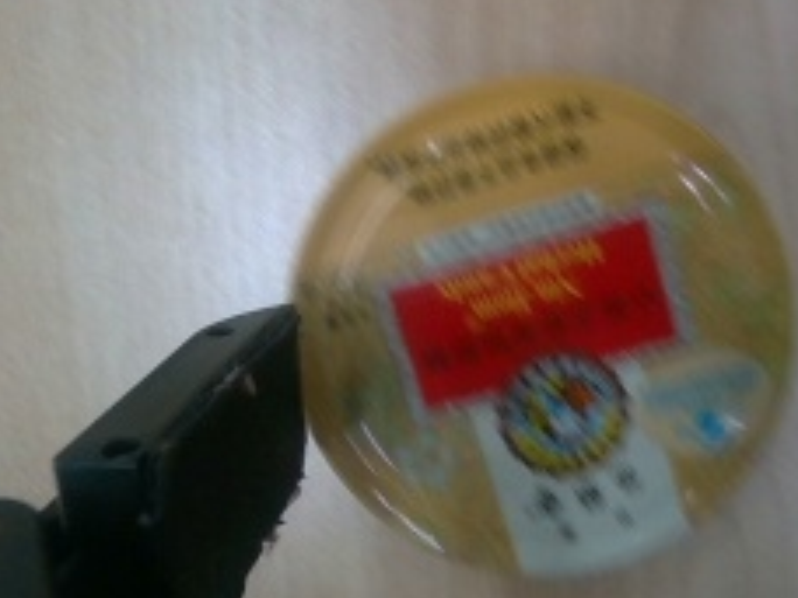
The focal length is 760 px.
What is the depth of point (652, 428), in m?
0.111
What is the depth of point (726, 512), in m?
0.137
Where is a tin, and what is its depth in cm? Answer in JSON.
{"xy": [544, 319], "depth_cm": 10.9}
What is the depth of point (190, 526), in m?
0.068
